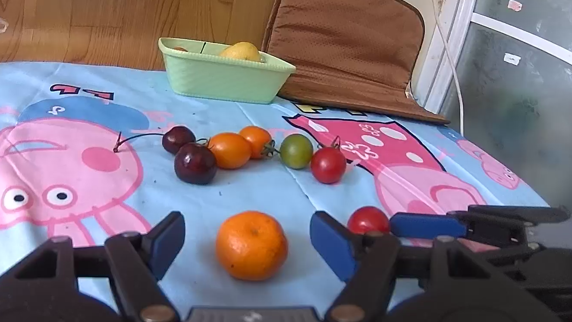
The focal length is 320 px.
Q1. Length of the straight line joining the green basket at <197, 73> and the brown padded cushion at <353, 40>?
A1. About 359 millimeters.

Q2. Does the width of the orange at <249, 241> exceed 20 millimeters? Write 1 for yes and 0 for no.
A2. 1

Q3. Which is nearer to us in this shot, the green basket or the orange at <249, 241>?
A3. The orange.

